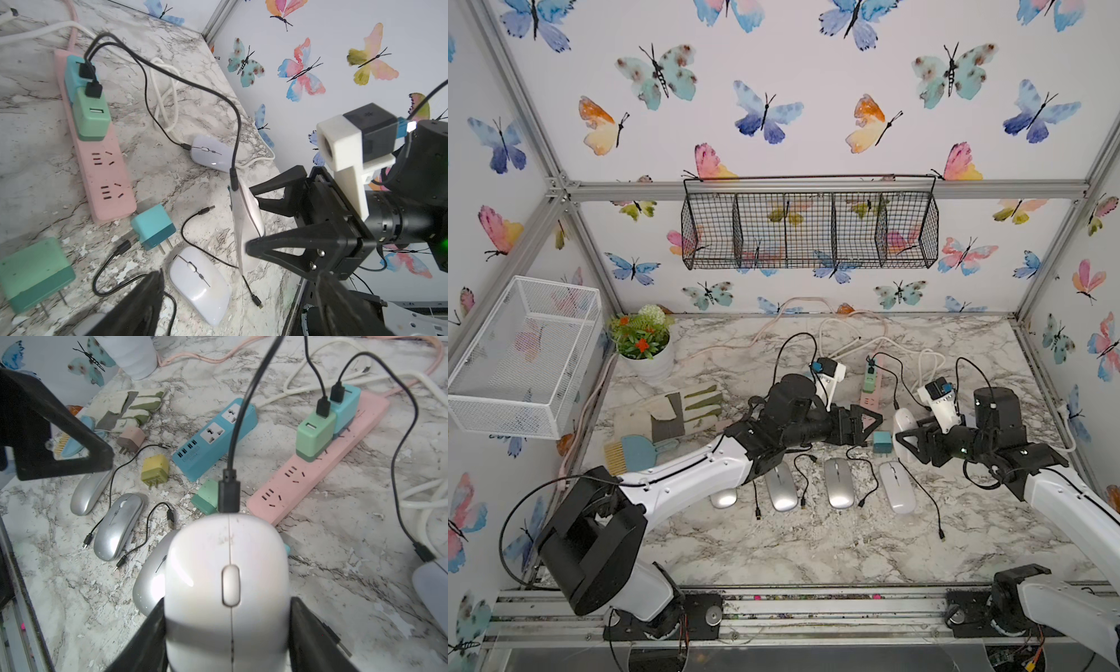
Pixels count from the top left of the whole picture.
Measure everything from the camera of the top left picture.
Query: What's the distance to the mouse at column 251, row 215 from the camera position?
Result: The camera is 0.167 m from the mouse at column 251, row 215.
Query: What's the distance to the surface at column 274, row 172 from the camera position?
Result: The camera is 0.573 m from the surface at column 274, row 172.
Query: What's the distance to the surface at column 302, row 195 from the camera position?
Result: The camera is 0.211 m from the surface at column 302, row 195.
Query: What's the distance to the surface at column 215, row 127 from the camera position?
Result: The camera is 0.474 m from the surface at column 215, row 127.
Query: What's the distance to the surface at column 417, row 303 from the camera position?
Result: The camera is 0.509 m from the surface at column 417, row 303.
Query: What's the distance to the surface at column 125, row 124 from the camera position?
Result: The camera is 0.320 m from the surface at column 125, row 124.
